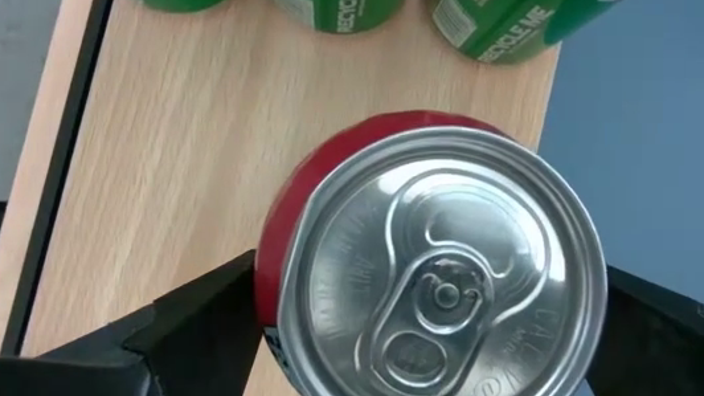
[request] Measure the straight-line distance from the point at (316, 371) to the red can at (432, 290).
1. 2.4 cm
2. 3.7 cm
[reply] 1
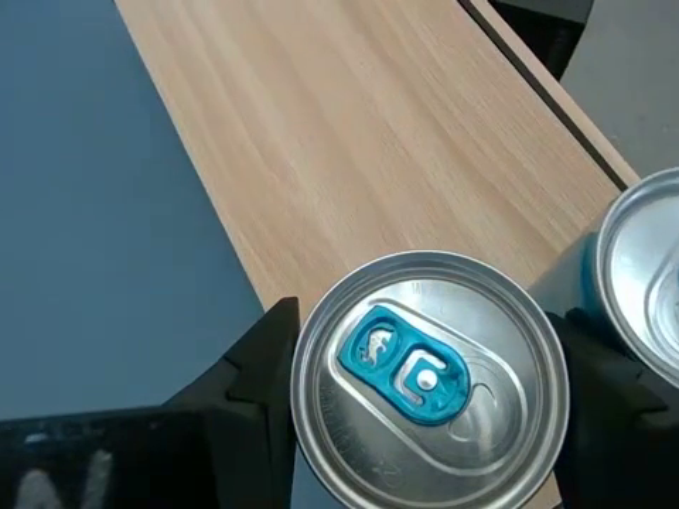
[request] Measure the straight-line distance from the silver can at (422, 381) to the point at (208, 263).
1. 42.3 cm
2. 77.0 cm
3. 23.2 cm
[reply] 3
